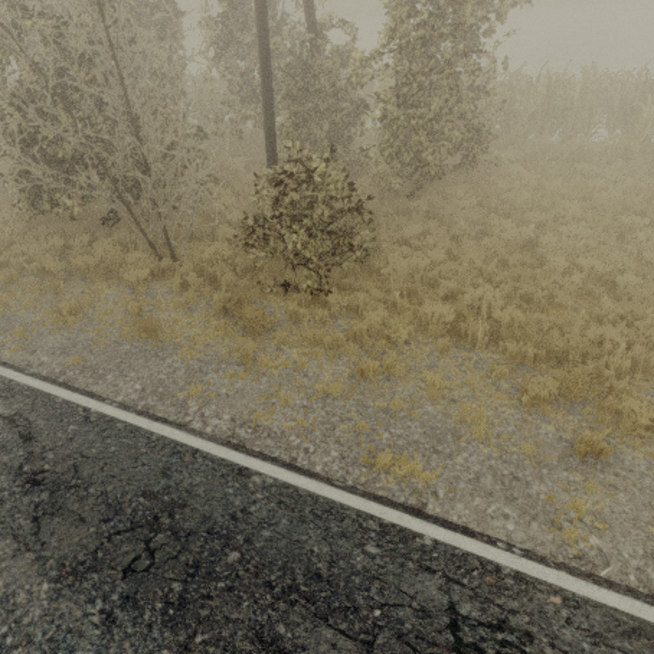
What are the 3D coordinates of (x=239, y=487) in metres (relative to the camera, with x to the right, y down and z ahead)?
(-1.14, 2.08, 5.83)

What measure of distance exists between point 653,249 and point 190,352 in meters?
9.38

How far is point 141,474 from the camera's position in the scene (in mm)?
5964

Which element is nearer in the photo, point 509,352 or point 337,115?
point 509,352

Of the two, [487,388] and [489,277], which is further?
[489,277]

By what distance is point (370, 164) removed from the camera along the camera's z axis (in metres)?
14.5

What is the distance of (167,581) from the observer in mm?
4882

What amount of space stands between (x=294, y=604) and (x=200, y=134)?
11.7 meters

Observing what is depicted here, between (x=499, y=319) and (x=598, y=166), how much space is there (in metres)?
8.03

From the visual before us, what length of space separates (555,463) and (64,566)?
20.3 ft

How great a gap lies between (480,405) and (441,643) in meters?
3.37

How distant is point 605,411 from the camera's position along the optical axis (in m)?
6.78

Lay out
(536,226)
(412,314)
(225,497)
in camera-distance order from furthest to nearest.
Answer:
(536,226) > (412,314) > (225,497)

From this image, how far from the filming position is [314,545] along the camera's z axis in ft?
17.2

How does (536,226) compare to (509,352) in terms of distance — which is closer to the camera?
(509,352)

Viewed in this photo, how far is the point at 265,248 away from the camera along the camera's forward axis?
8.99m

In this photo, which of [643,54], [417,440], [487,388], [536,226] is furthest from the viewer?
[643,54]

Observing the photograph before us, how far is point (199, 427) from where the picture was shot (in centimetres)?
678

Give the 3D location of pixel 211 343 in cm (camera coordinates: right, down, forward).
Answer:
(-215, 31, 829)

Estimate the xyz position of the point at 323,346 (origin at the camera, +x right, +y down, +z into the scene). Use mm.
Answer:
(-93, 348, 8162)

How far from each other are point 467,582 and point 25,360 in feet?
26.2

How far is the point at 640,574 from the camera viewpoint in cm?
519

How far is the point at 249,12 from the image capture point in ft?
44.1
